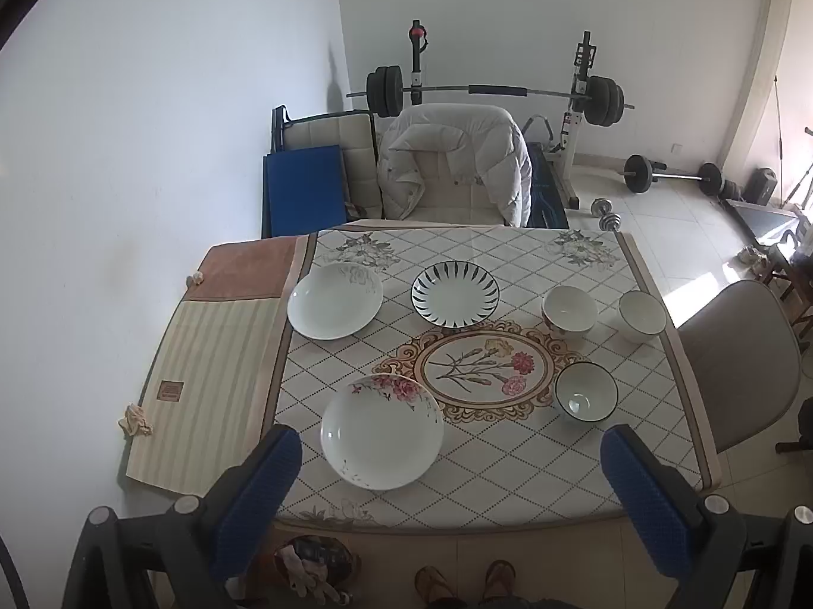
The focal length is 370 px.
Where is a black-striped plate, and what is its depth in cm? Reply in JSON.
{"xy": [455, 295], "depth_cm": 78.5}
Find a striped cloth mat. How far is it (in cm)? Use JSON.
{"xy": [208, 379], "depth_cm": 65.4}
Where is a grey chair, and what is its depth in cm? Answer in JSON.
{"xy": [743, 357], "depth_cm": 67.5}
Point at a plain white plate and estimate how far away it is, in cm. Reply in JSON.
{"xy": [334, 301], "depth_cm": 78.0}
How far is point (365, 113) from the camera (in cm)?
121.7
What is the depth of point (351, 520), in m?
0.508
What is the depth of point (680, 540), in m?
0.067
